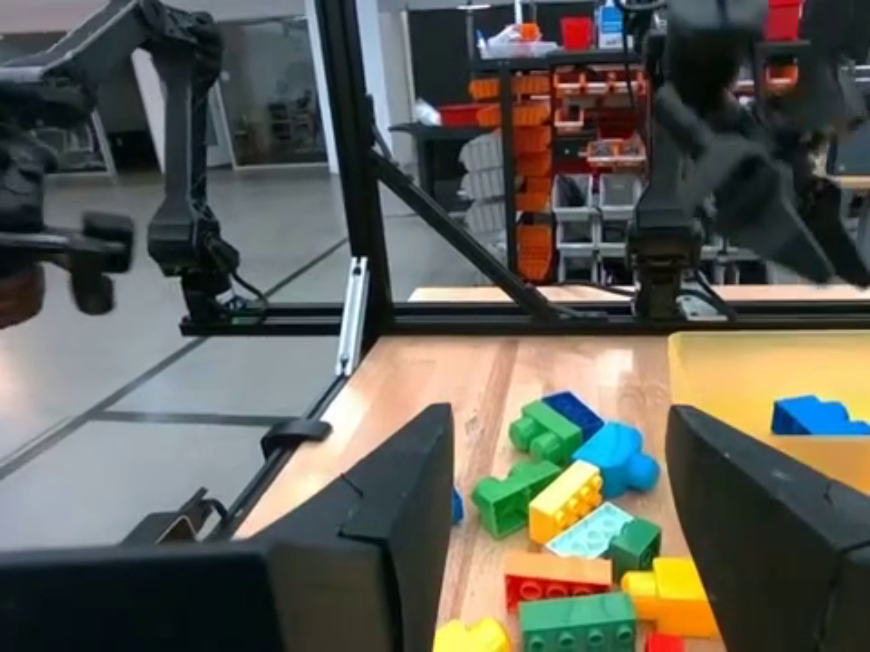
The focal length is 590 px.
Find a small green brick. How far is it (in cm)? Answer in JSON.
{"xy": [501, 497], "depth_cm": 41.4}
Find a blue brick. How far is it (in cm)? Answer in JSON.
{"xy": [562, 401], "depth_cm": 54.2}
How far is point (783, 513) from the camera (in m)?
0.07
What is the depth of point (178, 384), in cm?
248.1
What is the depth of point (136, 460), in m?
1.98
